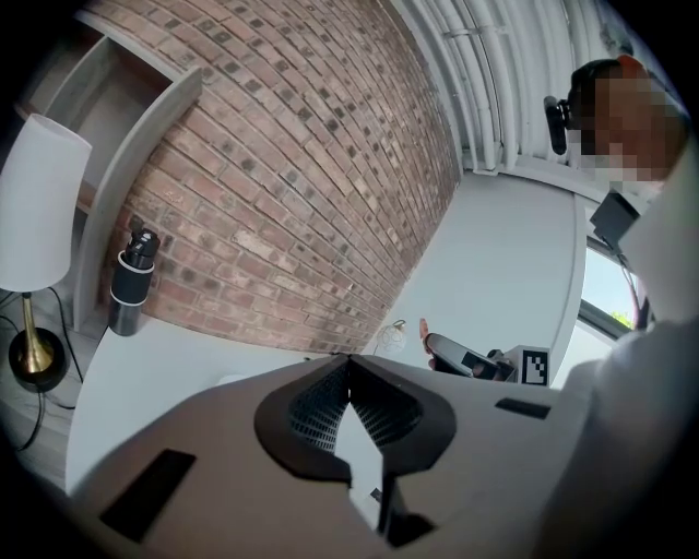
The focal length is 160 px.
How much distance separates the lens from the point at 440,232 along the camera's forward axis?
1.226 metres

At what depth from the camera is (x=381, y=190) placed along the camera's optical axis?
69.9 cm

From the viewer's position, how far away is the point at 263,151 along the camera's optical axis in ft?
1.202

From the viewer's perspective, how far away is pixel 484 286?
0.958 meters

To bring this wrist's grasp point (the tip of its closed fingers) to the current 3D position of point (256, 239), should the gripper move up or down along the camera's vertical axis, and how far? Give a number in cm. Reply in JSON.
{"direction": "up", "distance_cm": 16.1}

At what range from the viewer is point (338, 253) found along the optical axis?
682 millimetres

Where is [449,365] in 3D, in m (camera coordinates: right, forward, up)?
(0.146, 0.196, -0.129)

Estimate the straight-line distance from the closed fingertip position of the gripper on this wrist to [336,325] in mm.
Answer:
788

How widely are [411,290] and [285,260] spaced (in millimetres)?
952

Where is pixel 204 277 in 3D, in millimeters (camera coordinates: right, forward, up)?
(-412, 392, -8)

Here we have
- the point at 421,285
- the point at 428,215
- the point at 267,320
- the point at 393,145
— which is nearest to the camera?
the point at 267,320

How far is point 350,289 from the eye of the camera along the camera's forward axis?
81.9cm

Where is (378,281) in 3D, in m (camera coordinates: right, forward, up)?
(0.183, 0.950, -0.035)

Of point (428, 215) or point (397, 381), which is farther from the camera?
point (428, 215)

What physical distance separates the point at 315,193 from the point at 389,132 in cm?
47.7

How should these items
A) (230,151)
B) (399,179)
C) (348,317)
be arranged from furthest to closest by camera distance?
(348,317) → (399,179) → (230,151)

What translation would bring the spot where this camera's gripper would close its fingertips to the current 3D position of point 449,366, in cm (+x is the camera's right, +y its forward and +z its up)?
(13.8, 8.6, -7.7)

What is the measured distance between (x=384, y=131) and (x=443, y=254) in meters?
0.947

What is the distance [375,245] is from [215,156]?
71.4 centimetres

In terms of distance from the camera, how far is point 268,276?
1.722 feet

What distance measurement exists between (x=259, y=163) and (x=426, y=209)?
1.014 metres

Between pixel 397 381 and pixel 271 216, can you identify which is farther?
pixel 271 216

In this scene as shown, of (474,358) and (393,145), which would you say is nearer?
(474,358)

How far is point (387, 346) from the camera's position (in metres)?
0.671

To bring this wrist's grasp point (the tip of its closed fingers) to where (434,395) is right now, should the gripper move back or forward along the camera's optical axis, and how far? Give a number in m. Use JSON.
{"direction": "back", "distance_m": 0.054}

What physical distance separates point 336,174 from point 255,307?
0.555 m

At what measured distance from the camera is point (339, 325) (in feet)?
2.873
